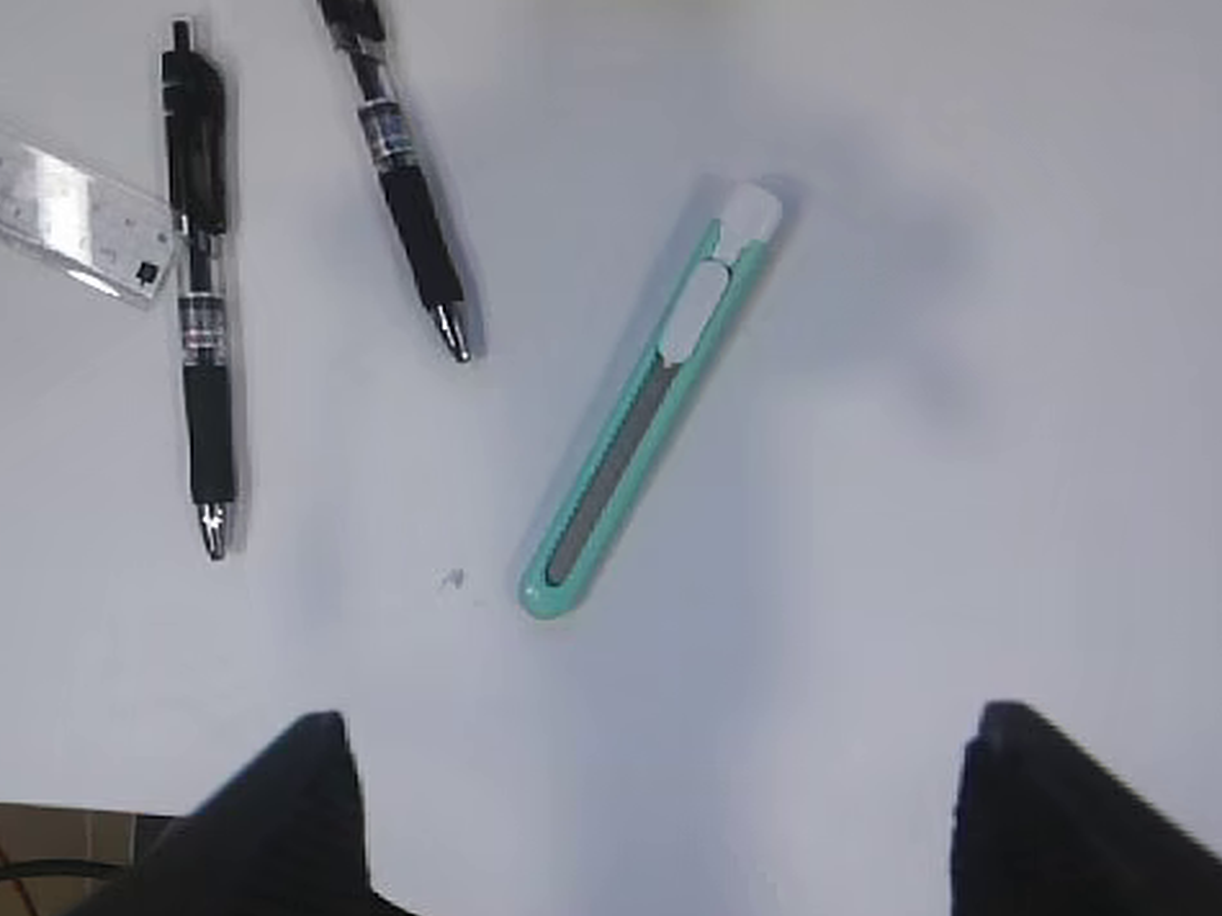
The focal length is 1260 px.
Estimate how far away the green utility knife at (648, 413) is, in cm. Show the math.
Real size ≈ 12.7 cm
Edges: (541, 616), (766, 190)
Size in the image = √((766 - 541)² + (616 - 190)²) = 482 px
Distance from the camera = focal length · real size / size in the image = 1260 · 12.7 / 482 = 33.2 cm
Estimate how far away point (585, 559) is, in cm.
33.8
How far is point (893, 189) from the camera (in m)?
0.331
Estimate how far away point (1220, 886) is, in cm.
8.6
